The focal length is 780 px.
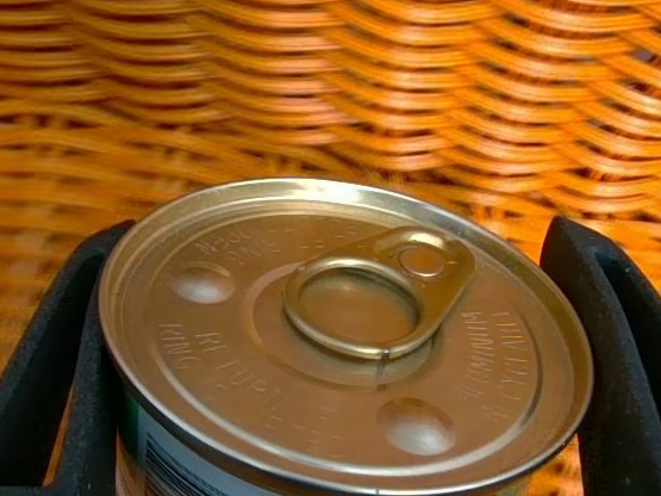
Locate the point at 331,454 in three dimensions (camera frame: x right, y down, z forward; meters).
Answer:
(0.000, 0.022, 0.083)

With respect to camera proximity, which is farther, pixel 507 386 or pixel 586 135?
pixel 586 135

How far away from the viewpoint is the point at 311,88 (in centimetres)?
14.5

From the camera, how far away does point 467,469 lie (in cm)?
8.5

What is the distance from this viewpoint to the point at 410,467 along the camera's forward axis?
0.083 metres

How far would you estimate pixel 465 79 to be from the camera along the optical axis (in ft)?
0.460

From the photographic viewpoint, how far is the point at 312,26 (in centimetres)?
13.1

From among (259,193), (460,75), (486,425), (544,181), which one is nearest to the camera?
(486,425)

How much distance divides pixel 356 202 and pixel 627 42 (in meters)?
0.053

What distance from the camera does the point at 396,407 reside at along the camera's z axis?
9.0 cm

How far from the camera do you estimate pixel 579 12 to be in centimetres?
12.4

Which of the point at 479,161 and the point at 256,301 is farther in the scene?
the point at 479,161

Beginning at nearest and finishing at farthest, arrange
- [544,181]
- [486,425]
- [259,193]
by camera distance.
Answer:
[486,425] → [259,193] → [544,181]

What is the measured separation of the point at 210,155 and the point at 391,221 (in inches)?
2.26

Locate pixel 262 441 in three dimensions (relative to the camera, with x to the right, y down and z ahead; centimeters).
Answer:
(-0.7, 2.1, 8.3)

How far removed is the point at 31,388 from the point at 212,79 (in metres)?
0.075

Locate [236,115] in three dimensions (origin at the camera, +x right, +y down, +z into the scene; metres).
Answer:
(-0.019, -0.026, 0.154)

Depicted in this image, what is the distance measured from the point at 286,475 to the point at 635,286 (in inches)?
2.28

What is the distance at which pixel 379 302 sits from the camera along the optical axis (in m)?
0.102

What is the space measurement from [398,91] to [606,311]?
59 mm

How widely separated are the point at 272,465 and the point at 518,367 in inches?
1.38

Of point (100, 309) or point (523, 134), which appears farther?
point (523, 134)

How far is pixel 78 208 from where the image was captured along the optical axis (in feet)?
0.503
